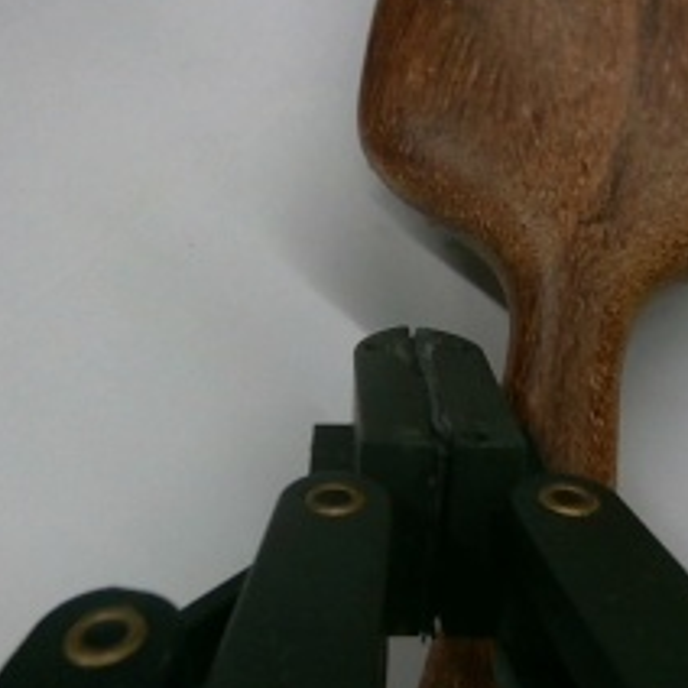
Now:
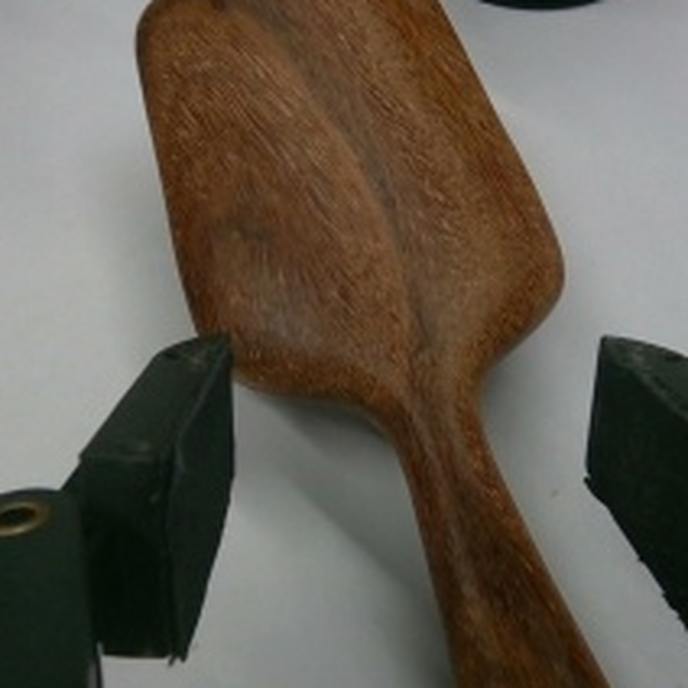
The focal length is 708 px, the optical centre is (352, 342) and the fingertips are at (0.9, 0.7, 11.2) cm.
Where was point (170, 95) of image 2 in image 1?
out of view
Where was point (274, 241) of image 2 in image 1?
[487, 25]
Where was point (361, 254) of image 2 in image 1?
[583, 77]
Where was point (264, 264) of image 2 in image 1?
[463, 48]
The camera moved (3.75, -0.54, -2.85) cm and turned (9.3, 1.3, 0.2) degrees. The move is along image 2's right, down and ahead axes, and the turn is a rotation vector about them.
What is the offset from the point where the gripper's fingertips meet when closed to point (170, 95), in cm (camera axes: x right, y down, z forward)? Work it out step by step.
Same point in image 1: out of view, so can't triangulate
Depth ≈ 16.5 cm
Right of the camera = (x - centre x) · depth / focal length = (170 - 352) · 16.5 / 708 = -4.2 cm
Down from the camera = (y - centre y) · depth / focal length = (95 - 342) · 16.5 / 708 = -5.8 cm
From the fingertips = (right, down, depth) - fingertips = (-4.2, -5.8, 16.5) - (0.9, 0.7, 11.2) = (-5.1, -6.5, 5.3) cm
Would the fingertips close on that exact spot? no
